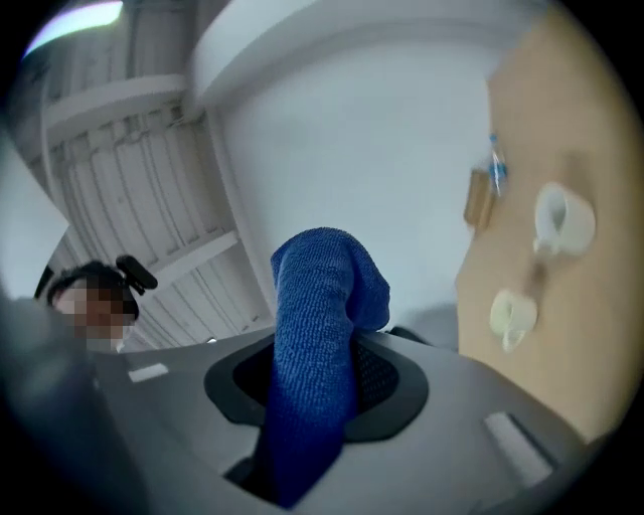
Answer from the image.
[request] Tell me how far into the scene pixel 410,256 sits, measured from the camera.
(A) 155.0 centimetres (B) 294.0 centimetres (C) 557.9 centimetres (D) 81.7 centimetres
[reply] D
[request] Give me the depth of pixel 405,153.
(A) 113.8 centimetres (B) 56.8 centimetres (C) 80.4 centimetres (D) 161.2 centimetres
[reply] B
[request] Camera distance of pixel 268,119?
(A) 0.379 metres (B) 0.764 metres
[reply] B
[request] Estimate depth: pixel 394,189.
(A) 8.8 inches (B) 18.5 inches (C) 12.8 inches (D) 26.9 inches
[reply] D
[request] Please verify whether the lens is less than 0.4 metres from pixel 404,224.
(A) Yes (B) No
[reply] B
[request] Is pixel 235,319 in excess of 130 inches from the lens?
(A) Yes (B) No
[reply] B
